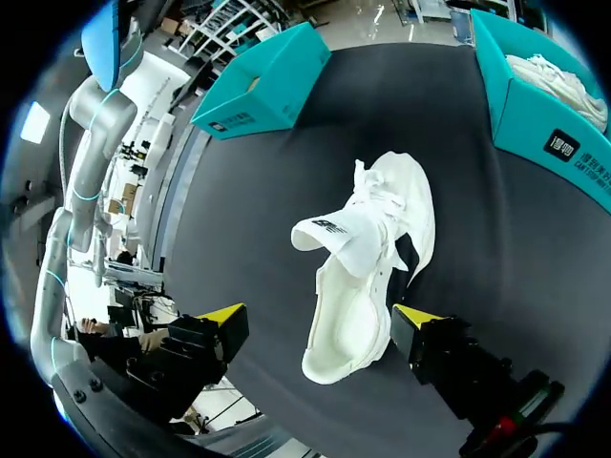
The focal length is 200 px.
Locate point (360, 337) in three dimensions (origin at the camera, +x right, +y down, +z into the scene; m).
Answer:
(0.041, 0.107, 0.187)

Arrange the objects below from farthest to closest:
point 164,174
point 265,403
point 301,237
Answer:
point 164,174 > point 265,403 > point 301,237

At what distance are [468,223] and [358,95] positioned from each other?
31.7cm

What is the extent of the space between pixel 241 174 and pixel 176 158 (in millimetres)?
877

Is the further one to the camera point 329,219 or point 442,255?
point 442,255

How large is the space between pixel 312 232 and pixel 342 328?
0.416ft

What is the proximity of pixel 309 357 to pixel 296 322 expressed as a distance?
0.138m

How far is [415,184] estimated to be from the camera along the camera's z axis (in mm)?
213

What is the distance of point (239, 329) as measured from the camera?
0.094 meters

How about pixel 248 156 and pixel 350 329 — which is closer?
pixel 350 329

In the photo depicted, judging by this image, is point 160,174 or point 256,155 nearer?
point 256,155

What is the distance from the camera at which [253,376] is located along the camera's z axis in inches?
13.75

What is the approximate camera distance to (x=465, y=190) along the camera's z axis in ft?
0.724

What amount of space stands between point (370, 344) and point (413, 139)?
294 millimetres

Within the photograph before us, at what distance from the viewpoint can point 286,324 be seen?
32.8 cm

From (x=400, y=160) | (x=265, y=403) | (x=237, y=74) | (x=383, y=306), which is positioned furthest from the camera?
(x=237, y=74)

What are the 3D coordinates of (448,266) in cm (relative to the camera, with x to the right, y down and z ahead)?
(16.5, 4.1, 22.1)

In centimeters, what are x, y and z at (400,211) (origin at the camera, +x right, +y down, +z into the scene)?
(8.2, -2.4, 19.5)

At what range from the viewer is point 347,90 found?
0.349 m

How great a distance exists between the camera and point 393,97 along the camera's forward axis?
29.4 cm

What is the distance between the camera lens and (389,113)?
0.296 metres

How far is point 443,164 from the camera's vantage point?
9.49 inches

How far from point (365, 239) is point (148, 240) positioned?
1483 mm
